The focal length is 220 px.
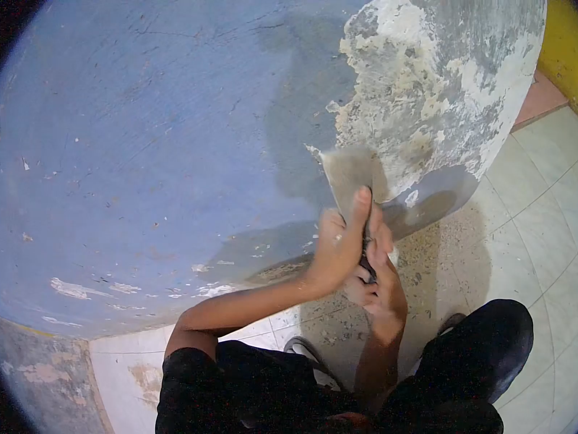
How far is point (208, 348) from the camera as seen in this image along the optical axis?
29.8 cm

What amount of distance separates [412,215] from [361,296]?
29.3cm

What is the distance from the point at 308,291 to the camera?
0.843 ft

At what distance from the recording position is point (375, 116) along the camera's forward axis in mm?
188

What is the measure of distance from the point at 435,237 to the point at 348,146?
1.831 ft

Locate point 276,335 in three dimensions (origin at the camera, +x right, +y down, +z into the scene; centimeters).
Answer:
(-4.7, 39.3, 66.8)

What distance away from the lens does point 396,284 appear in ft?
0.819

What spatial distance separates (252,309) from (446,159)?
373 millimetres

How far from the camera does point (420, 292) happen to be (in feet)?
1.804

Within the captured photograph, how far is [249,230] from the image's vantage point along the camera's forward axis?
12.47 inches

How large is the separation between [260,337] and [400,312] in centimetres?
55.6

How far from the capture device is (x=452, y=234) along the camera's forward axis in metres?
0.565

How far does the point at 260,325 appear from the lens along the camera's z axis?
2.318 feet

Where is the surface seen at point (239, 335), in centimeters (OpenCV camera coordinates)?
(-18.5, 42.4, 71.3)

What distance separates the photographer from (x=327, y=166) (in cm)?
22.5

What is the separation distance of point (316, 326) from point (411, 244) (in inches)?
15.55

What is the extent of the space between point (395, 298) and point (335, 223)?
0.433 feet

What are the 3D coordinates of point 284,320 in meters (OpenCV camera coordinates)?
(-0.021, 0.338, 0.679)
